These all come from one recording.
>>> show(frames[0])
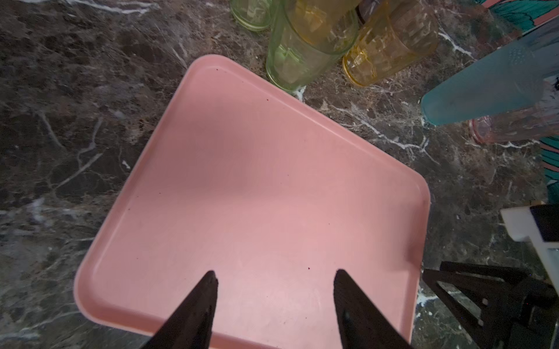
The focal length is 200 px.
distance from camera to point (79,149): 19 centimetres.
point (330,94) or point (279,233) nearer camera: Point (279,233).
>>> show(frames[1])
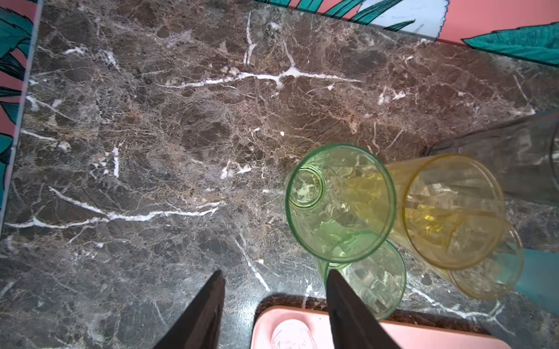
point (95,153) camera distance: 27 centimetres.
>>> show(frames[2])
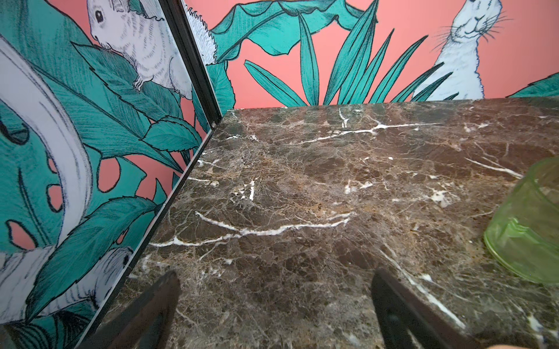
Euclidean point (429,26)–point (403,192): 30 centimetres.
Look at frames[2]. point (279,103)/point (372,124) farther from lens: Point (279,103).
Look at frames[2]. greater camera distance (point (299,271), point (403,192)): Point (403,192).
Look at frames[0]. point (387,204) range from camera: 29 centimetres.
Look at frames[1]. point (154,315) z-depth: 27 centimetres.
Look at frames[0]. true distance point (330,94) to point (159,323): 33 centimetres.
